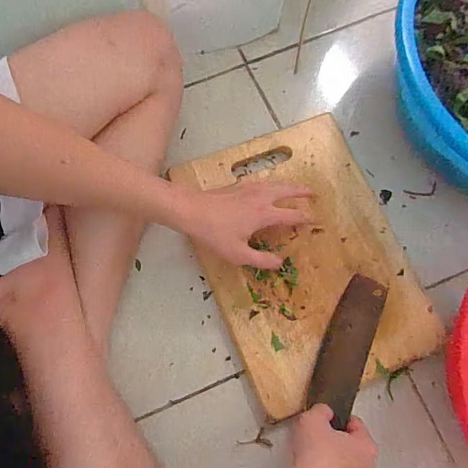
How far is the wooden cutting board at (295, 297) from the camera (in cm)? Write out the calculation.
Edge pixels: (256, 138), (365, 383)
Physical span ~ 34.3 cm
Span in the image = sqrt((365 - 256)**2 + (383 - 138)**2) = 268 px
Focal length ~ 390 px
Depth = focal length * physical span / span in the image = 390 * 34.3 / 268 = 49.9 cm
